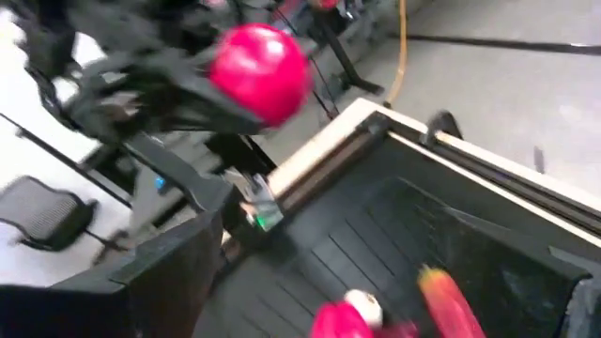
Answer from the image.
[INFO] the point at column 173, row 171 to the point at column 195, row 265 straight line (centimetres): 49
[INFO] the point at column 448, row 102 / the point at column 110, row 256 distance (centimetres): 329
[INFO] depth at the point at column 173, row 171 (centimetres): 53
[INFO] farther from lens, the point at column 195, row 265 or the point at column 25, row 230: point at column 25, row 230
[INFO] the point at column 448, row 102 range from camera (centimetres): 191
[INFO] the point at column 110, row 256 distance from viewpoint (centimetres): 300
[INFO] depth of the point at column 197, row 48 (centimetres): 24
